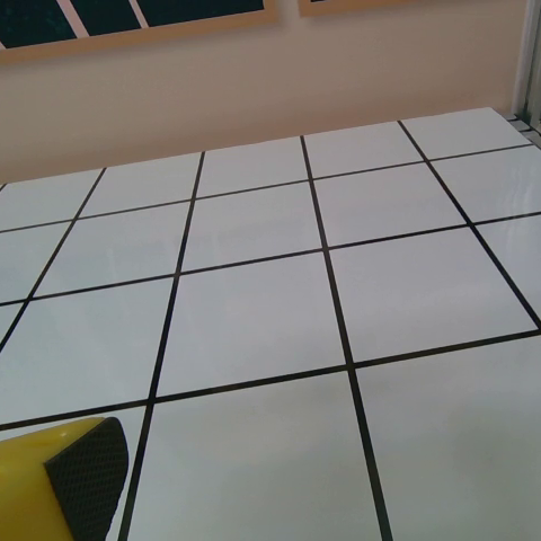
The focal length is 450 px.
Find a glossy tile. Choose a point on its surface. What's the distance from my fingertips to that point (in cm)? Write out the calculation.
Where the fingertips would meet: pixel (339, 439), depth: about 9.3 cm
Glossy tile: pixel (260, 462), depth: about 18.9 cm
Forward = object depth - fingertip depth = 18.9 - 9.3 = 9.6 cm
Right of the fingertips: about -3.1 cm
Down from the fingertips: about 4.5 cm
Total distance = sqrt(forward^2 + right^2 + down^2) = sqrt(9.6^2 + (-3.1)^2 + 4.5^2) = 11.0 cm
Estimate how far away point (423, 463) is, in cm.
18.1
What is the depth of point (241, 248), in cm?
31.2
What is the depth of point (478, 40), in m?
0.44
